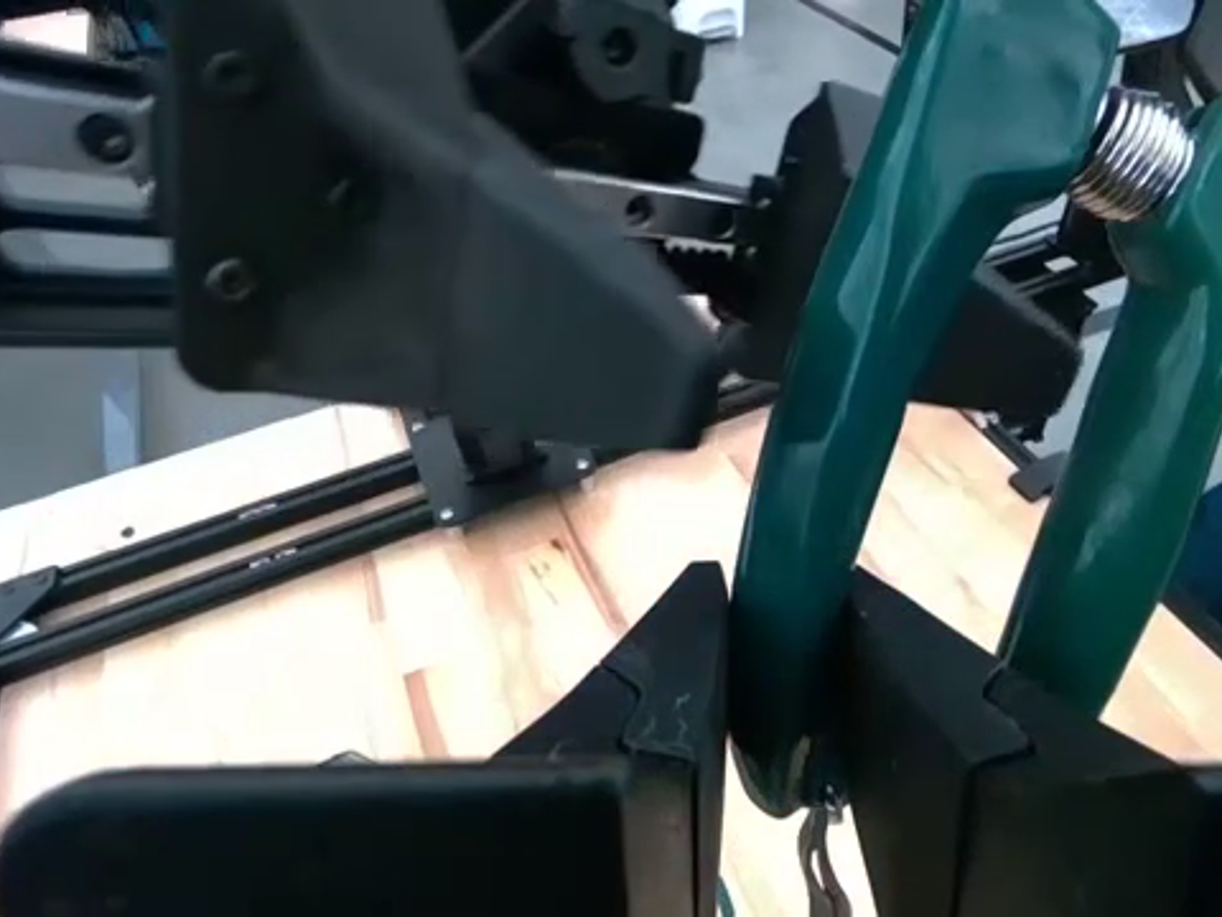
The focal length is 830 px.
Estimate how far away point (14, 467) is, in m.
1.944
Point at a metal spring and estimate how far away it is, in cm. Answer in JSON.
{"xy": [1141, 154], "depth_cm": 8.1}
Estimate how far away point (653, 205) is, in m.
0.158
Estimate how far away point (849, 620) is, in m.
0.089
